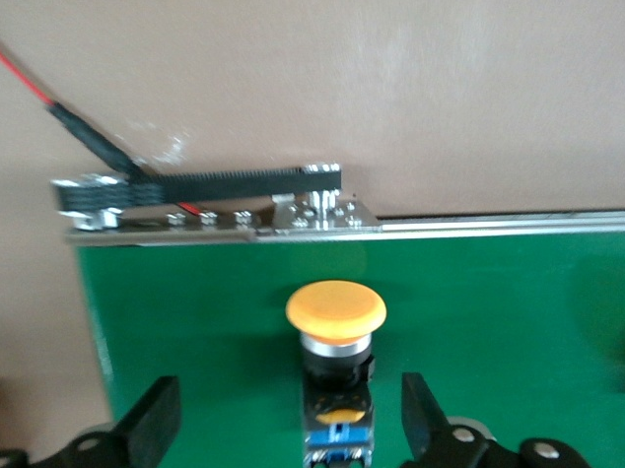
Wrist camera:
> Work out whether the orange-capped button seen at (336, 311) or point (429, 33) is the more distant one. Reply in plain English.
Of the orange-capped button seen at (336, 311) and point (429, 33), the camera is farther from point (429, 33).
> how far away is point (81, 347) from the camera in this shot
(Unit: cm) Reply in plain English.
The depth of point (81, 347) is 24.7 cm.
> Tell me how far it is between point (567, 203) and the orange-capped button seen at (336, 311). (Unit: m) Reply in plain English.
The 3D distance between point (567, 203) and the orange-capped button seen at (336, 311) comes to 0.180 m.
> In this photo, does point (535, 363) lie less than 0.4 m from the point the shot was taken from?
Yes.
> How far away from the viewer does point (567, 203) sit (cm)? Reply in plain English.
Point (567, 203) has a depth from the camera of 24.0 cm.
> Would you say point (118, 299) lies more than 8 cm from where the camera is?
Yes.
